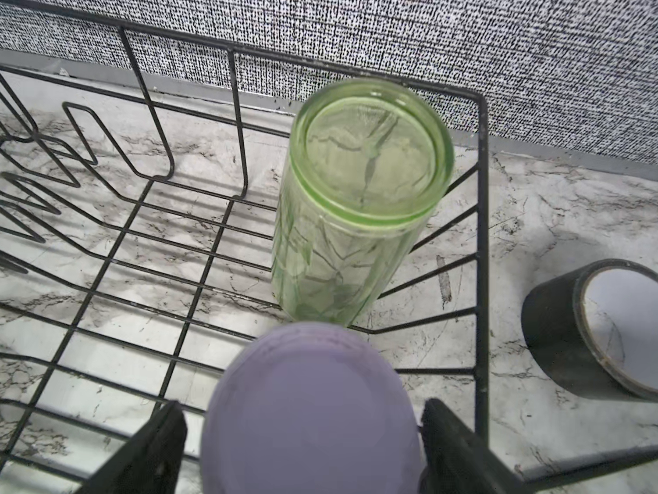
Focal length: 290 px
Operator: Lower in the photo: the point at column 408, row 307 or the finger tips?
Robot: The finger tips are lower in the photo.
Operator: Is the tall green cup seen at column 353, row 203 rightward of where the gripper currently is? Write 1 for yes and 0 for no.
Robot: 1
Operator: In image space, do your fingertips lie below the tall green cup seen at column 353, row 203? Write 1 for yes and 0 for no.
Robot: 1.
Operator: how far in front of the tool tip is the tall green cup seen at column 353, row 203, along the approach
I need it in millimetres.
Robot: Around 30 mm forward.
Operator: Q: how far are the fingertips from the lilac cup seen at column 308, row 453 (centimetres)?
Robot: It measures 1.9 cm.
